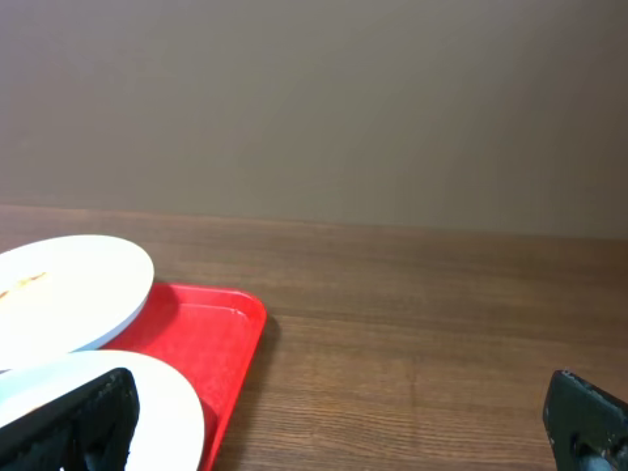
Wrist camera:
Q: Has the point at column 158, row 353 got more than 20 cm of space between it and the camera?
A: yes
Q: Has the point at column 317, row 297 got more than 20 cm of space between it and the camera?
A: yes
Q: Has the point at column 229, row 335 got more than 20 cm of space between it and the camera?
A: yes
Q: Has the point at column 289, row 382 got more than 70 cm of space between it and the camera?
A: no
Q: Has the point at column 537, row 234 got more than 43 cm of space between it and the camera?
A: yes
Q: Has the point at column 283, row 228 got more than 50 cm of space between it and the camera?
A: yes
